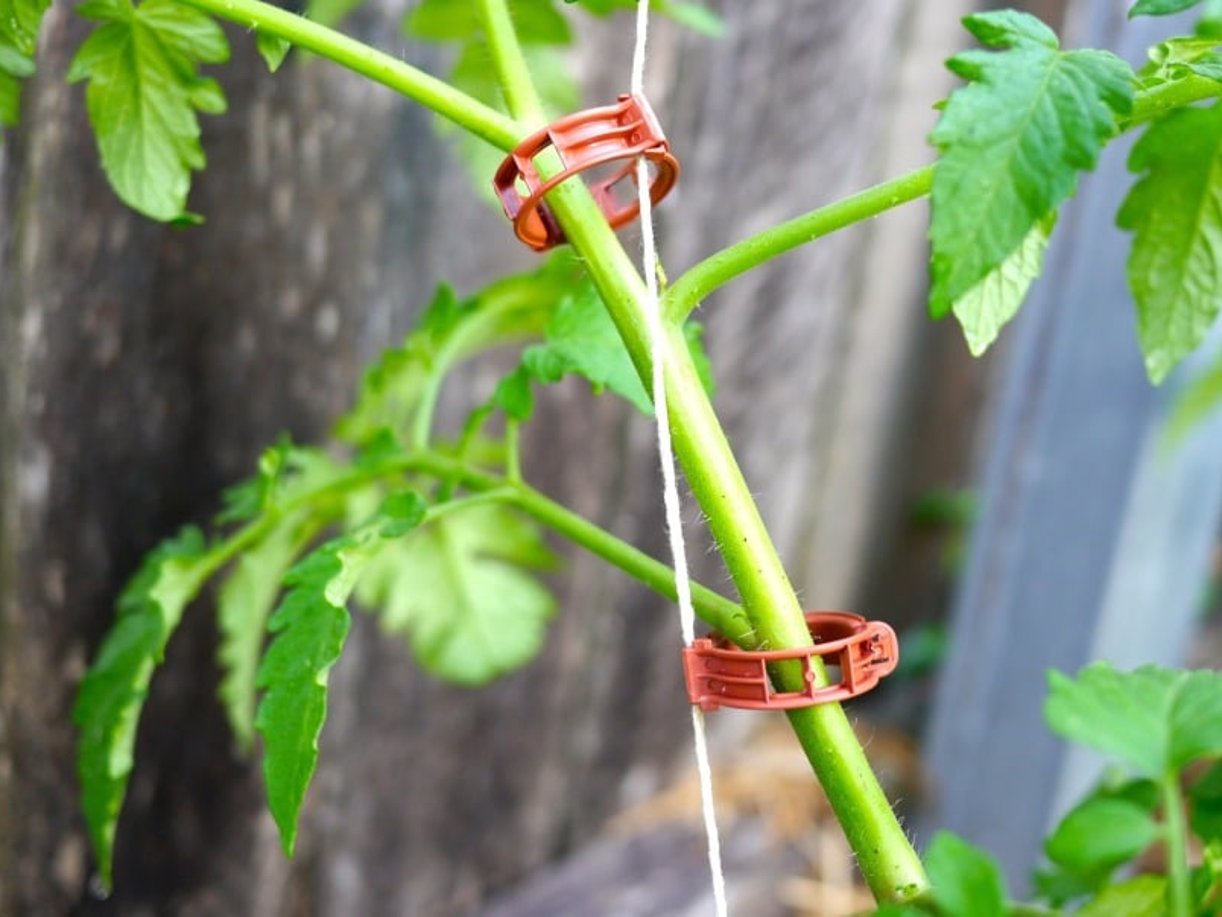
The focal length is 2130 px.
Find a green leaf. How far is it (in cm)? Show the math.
Pixel: (312, 654)
Edges: (284, 850), (389, 496)
Span in the image = √((389 − 284)² + (850 − 496)²) = 369 px
Physical span ≈ 5.2 cm
Depth = focal length × physical span / span in the image = 2130 × 5.2 / 369 = 30.0 cm
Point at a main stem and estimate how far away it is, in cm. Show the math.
Pixel: (733, 525)
Edges: (490, 2), (906, 899)
Span in the image = √((906 − 490)² + (899 − 2)²) = 989 px
Physical span ≈ 13.5 cm
Depth = focal length × physical span / span in the image = 2130 × 13.5 / 989 = 29.1 cm
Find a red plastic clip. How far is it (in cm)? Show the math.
Pixel: (751, 668)
Edges: (687, 683), (897, 648)
Span in the image = √((897 − 687)² + (683 − 648)²) = 213 px
Physical span ≈ 2.9 cm
Depth = focal length × physical span / span in the image = 2130 × 2.9 / 213 = 29.0 cm
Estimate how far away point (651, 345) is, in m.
0.290
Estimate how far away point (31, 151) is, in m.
0.392
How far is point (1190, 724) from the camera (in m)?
0.294
